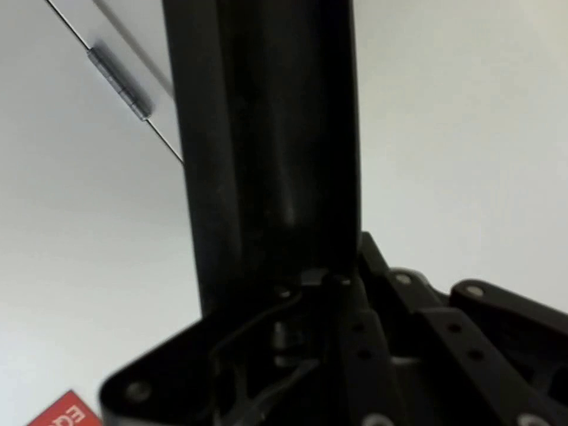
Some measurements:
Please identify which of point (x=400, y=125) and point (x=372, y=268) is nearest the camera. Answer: point (x=372, y=268)
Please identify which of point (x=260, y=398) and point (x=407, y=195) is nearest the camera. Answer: point (x=260, y=398)
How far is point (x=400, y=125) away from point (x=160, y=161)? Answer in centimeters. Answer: 36.8
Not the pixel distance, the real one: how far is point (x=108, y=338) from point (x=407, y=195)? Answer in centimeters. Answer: 51.4
